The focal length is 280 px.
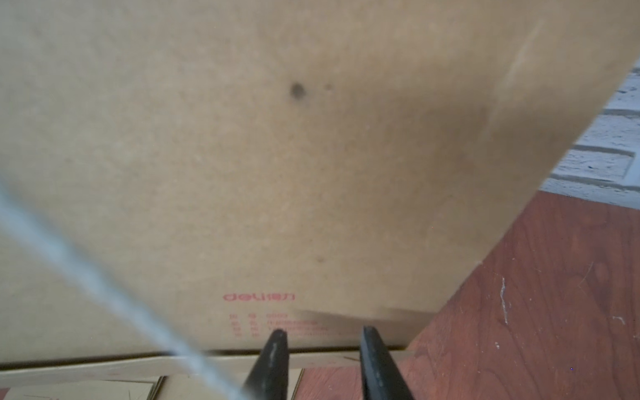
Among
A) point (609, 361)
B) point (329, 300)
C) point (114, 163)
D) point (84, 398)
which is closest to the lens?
point (114, 163)

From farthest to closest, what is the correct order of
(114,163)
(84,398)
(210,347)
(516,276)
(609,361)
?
(84,398) > (516,276) > (609,361) > (210,347) > (114,163)

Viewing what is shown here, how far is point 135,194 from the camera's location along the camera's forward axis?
6.4 cm

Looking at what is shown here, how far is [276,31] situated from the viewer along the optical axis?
0.143 feet

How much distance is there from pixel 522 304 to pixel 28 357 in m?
0.384

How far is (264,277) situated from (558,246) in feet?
1.279

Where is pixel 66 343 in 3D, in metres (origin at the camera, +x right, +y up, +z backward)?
(-0.101, -0.053, -0.117)

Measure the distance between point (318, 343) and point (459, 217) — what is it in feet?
0.273

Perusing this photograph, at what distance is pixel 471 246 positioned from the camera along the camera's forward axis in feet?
0.272

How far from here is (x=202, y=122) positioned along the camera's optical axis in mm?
53

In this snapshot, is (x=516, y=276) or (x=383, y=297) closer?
(x=383, y=297)

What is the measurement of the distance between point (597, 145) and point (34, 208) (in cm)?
46.9

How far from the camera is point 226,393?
1.034ft

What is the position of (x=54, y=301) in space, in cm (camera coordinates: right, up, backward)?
(-8.6, -3.1, -9.4)

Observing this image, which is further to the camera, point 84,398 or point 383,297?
point 84,398

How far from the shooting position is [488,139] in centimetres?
5.8

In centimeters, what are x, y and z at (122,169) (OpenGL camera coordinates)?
(-4.1, 0.6, -5.9)

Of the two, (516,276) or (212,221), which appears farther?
(516,276)

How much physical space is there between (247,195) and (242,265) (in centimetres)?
2.8

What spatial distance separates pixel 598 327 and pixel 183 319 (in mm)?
365

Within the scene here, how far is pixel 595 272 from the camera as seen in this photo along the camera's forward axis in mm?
300

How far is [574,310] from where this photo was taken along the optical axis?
0.923ft

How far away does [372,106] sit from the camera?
0.172ft
